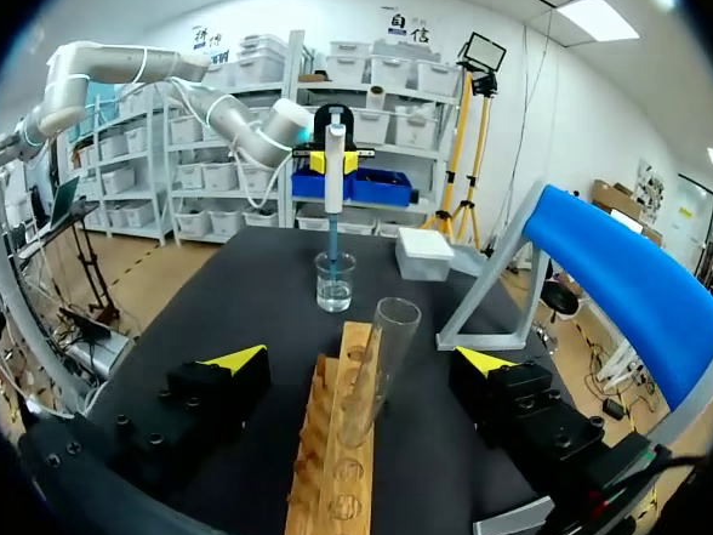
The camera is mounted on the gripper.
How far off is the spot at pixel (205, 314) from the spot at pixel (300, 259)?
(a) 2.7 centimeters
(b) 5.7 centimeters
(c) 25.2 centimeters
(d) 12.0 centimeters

(c)

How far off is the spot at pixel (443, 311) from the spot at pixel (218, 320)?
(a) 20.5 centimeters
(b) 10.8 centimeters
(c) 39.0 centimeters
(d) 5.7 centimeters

(c)

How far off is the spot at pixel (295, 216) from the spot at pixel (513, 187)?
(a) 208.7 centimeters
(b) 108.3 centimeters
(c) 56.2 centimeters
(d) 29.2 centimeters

(a)

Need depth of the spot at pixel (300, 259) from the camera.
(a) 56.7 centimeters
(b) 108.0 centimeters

(a)

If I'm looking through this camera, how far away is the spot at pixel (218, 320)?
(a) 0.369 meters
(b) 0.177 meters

(a)

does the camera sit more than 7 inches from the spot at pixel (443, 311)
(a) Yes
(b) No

(a)

